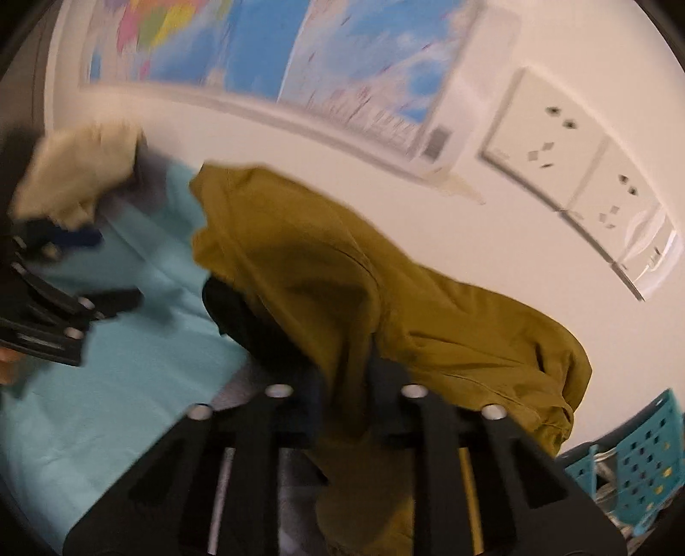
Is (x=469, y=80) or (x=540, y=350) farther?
(x=540, y=350)

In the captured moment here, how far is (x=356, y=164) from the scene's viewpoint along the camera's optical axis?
0.25 metres

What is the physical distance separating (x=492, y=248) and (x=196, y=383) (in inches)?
11.64

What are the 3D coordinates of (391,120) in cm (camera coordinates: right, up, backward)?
(4.5, 15.1, -20.8)

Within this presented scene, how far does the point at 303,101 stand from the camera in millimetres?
225

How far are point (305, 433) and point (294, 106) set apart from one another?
287 mm

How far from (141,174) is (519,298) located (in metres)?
0.58

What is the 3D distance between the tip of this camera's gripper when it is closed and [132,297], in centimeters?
16.1

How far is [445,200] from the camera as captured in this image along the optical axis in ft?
0.77

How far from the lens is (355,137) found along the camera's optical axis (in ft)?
0.75

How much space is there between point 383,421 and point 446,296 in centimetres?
19.7

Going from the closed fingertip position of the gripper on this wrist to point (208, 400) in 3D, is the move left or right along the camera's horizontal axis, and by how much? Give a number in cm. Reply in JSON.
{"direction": "left", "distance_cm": 10.1}

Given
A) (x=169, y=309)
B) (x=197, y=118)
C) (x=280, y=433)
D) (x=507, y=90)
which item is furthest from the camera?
(x=197, y=118)

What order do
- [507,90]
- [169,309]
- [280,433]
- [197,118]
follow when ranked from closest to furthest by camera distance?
[280,433], [507,90], [169,309], [197,118]

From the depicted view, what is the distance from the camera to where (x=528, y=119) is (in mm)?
156

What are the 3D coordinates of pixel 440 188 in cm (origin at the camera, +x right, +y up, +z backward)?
(9.4, 9.0, -23.0)

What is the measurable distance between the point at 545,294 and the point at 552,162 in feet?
0.46

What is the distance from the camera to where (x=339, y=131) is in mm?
232

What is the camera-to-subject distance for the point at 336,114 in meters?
0.22

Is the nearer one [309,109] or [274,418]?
[274,418]

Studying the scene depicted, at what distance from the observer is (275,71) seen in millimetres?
212

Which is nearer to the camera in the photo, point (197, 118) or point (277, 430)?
point (277, 430)

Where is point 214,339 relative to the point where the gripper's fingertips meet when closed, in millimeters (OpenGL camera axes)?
(-110, -12, -73)

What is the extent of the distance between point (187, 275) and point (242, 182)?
0.12 meters

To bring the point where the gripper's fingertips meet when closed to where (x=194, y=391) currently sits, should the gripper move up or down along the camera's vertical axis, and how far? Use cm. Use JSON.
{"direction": "down", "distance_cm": 4.6}

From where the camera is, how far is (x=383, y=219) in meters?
0.27

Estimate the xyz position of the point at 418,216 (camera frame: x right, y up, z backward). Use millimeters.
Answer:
(76, 66, -250)
